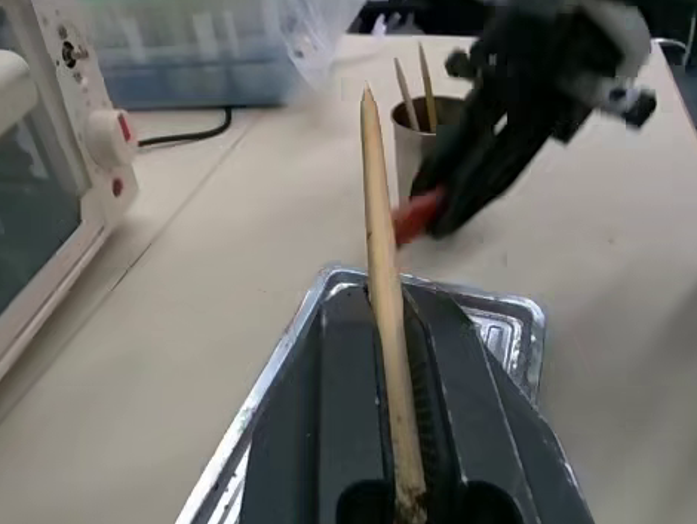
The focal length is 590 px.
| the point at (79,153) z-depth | 35.9 cm |
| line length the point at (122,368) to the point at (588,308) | 27.9 cm |
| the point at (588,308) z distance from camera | 35.5 cm |
